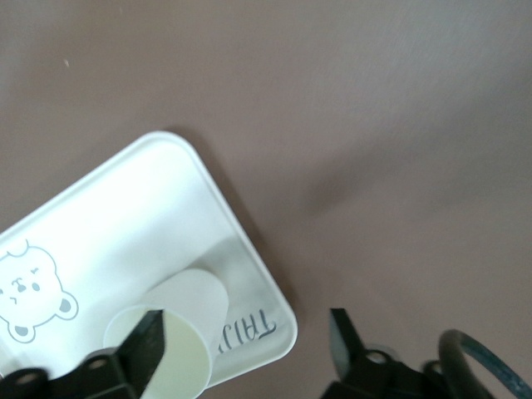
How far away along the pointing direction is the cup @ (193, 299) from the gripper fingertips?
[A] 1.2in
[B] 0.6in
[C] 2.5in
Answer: C
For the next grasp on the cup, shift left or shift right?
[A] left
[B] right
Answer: A
